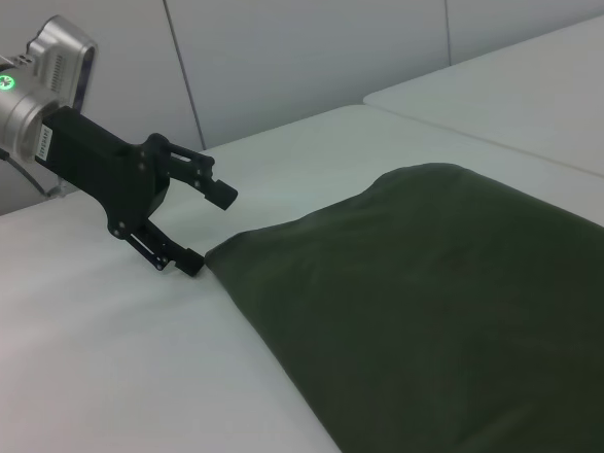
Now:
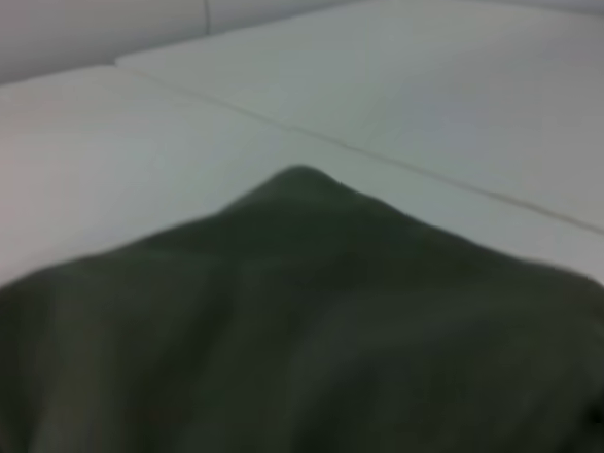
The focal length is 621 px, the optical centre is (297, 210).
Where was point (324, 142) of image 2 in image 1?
[598, 176]
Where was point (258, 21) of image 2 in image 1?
[497, 41]
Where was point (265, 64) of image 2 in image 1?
[512, 88]
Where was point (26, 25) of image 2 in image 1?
[282, 72]
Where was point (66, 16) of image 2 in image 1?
[315, 60]
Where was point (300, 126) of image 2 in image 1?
[565, 157]
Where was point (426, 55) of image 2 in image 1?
out of view
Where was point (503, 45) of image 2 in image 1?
out of view
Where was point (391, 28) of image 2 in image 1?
out of view
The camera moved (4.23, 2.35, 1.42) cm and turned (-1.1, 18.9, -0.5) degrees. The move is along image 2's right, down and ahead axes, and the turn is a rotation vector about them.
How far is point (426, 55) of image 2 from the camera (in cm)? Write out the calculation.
In image 1: out of view, so can't triangulate
Estimated depth ≈ 81.7 cm
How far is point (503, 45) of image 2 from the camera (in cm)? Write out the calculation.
In image 1: out of view, so can't triangulate
Estimated depth ≈ 83.7 cm
